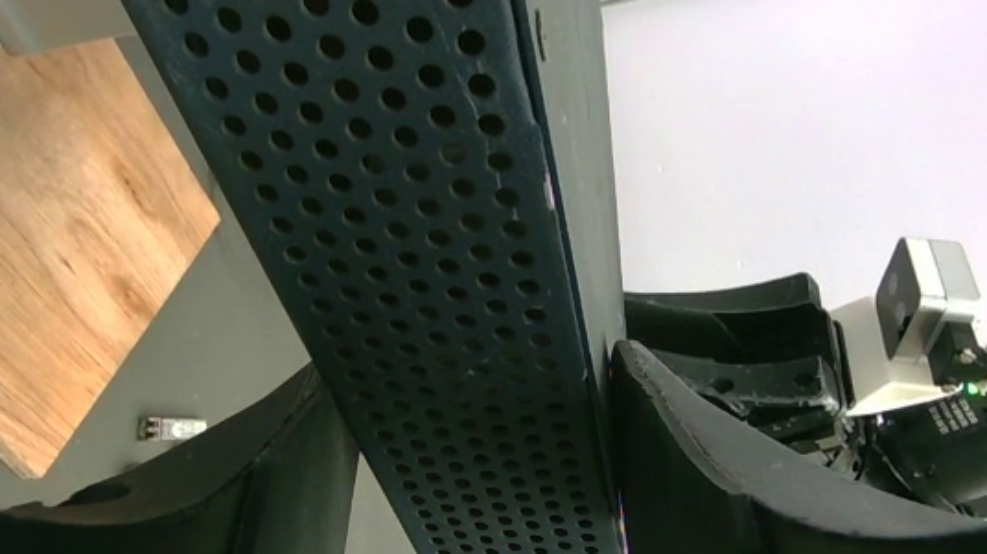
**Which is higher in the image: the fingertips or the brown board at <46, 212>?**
the brown board at <46, 212>

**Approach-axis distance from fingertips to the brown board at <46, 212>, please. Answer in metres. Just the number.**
0.182

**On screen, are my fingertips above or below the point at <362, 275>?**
below

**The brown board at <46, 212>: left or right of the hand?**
left

